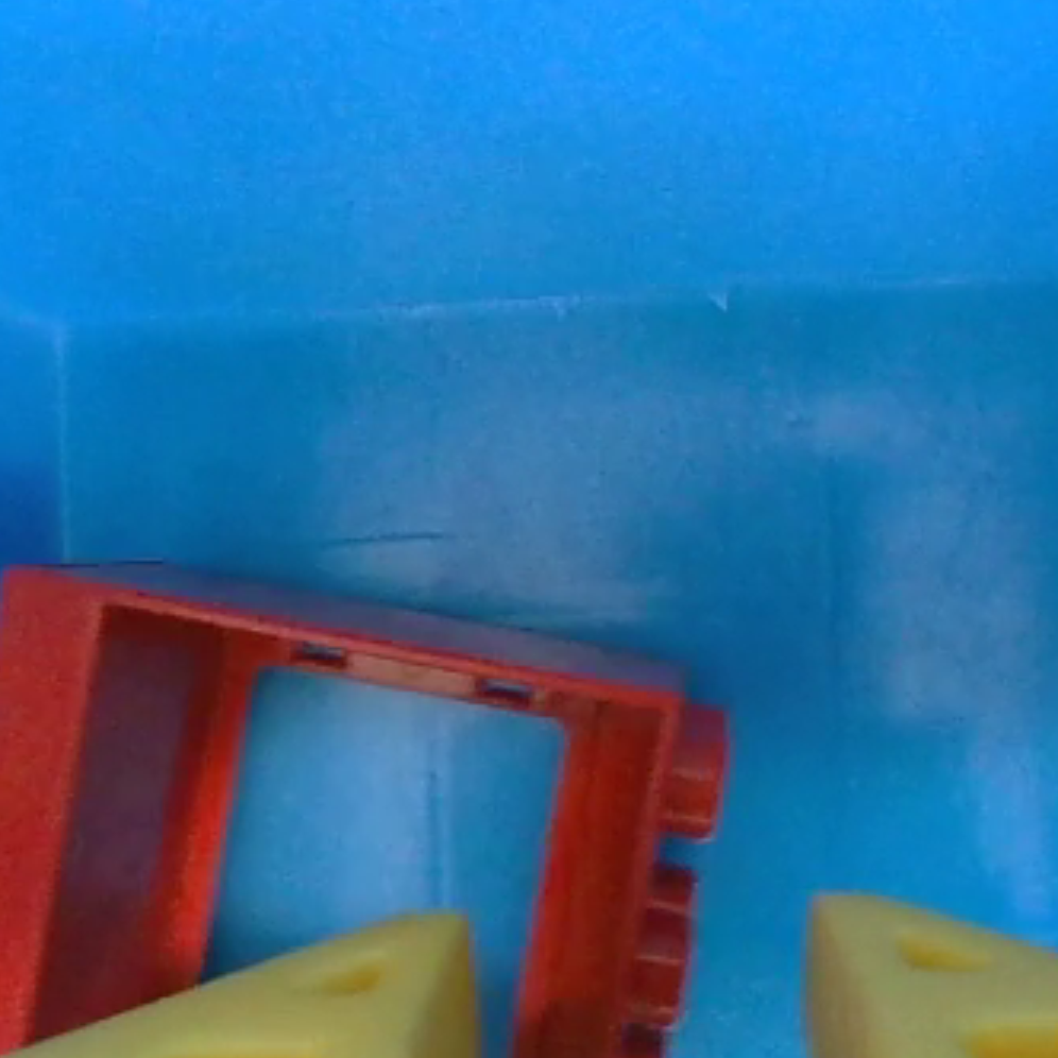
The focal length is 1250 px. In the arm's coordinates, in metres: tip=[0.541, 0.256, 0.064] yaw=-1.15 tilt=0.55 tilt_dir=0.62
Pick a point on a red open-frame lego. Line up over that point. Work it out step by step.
Red open-frame lego: pixel (116, 779)
Where the gripper would land: (652, 929)
Gap right in the image ≈ -0.048 m
Gap up in the image ≈ 0.012 m
Image right, in the arm's axes = (cos(yaw), sin(yaw)) = (cos(-1.15), sin(-1.15)) = (0.408, -0.913)
Image up, in the arm's axes = (-sin(yaw), cos(yaw)) = (0.913, 0.408)
Move = gap right × image right + gap up × image up = -0.048 × (0.408, -0.913) + 0.012 × (0.913, 0.408) = (-0.009, 0.049) m
New position = tip + move = (0.541, 0.256) + (-0.009, 0.049) = (0.532, 0.305) m
Distance to move = √((-0.009)² + 0.049²) = 0.050 m
Lined up to begin with (within 0.02 m)? 0.050 ≥ 0.02, so no
